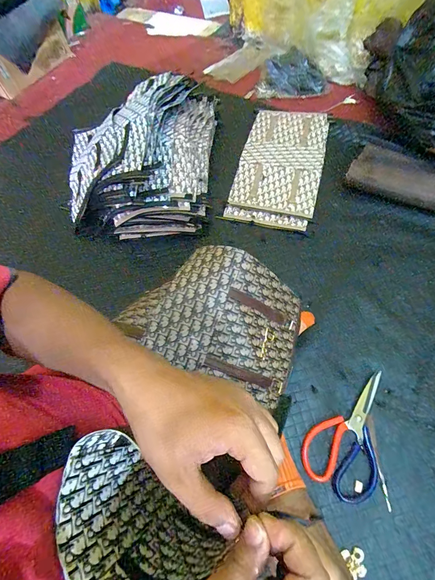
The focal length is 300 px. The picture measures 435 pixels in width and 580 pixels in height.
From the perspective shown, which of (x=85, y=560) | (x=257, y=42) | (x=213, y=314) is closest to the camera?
(x=85, y=560)

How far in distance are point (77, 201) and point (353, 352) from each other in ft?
2.523

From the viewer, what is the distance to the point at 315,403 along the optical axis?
553mm

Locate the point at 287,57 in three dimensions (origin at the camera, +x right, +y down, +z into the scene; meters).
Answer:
(0.226, -0.748, 0.969)

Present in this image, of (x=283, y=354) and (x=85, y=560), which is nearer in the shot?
(x=85, y=560)

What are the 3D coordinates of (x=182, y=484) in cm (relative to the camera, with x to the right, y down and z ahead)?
(-2.3, 12.9, 20.0)

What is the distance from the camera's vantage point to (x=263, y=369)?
0.459 m

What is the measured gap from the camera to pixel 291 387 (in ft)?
1.853

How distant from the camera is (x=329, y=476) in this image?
1.642 ft

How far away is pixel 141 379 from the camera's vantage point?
0.235 metres

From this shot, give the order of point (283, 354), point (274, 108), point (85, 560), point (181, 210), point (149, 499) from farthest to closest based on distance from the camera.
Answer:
point (274, 108)
point (181, 210)
point (283, 354)
point (149, 499)
point (85, 560)

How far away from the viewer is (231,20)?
125.5 centimetres

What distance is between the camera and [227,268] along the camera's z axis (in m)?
0.448

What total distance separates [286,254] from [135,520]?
1.973 feet

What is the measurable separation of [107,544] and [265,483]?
17.4 cm

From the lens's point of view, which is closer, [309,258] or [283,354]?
[283,354]

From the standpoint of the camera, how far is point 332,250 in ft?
2.378

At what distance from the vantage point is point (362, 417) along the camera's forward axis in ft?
1.767

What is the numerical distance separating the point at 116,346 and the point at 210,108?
34.51 inches

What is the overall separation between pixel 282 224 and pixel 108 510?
0.681 m

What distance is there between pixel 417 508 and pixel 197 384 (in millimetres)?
496

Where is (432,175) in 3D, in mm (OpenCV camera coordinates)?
(530, -283, 744)
